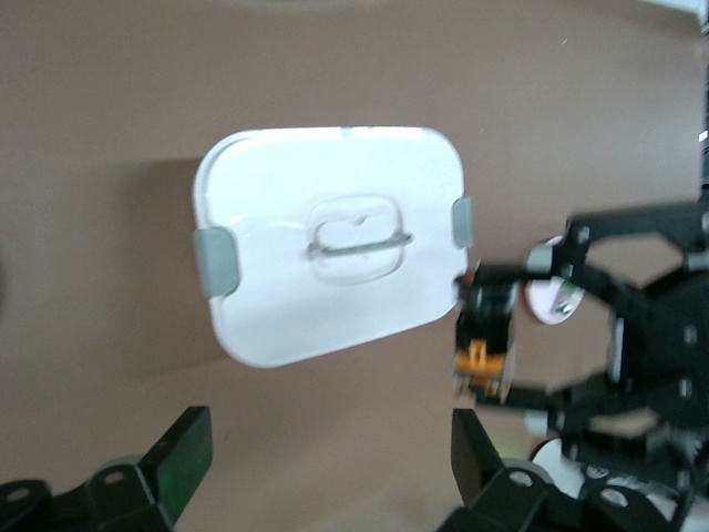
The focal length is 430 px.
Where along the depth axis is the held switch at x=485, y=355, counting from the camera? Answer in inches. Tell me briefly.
The depth of the held switch at x=485, y=355 is 12.0 inches.
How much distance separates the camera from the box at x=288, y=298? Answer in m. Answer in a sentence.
The distance between the lens and the box at x=288, y=298 is 0.443 metres.
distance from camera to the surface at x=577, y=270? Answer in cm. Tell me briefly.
The surface at x=577, y=270 sits 27.0 centimetres from the camera.
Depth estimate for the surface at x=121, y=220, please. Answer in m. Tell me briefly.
The surface at x=121, y=220 is at a depth of 0.493 metres.
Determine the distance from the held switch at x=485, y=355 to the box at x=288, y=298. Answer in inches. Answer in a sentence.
Between the held switch at x=485, y=355 and the box at x=288, y=298, the distance is 8.5 inches.
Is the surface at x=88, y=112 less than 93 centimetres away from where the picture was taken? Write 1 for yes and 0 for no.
1
